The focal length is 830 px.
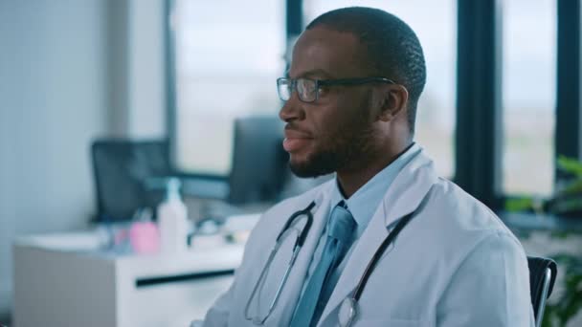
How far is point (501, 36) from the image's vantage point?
359 cm

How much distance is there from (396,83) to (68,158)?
4143 millimetres

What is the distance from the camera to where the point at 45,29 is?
5.16 meters

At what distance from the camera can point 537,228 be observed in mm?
3328

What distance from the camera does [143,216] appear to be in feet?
11.9

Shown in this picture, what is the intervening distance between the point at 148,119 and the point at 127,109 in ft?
0.52

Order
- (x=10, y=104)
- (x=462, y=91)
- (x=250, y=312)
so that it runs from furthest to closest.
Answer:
1. (x=10, y=104)
2. (x=462, y=91)
3. (x=250, y=312)

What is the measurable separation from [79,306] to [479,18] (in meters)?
2.12

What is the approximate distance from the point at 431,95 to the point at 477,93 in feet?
0.87

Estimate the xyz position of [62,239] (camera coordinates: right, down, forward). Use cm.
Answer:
(-80, 27, 290)

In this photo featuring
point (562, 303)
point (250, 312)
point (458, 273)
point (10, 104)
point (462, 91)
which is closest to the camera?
point (458, 273)

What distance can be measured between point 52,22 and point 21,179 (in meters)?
1.00

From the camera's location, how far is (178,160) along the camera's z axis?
5.60 metres

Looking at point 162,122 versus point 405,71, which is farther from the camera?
point 162,122

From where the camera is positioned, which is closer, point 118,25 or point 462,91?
point 462,91

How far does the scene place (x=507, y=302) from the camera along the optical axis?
1.27 meters

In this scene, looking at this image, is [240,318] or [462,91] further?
[462,91]

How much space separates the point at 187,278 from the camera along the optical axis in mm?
2543

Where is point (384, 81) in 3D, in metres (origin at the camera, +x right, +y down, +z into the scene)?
(0.16, -0.14, 1.46)

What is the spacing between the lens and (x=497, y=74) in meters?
3.61

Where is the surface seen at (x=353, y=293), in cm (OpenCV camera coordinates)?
(10, 22, 139)

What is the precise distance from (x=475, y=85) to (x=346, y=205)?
2.24 meters

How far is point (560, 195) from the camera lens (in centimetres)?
299
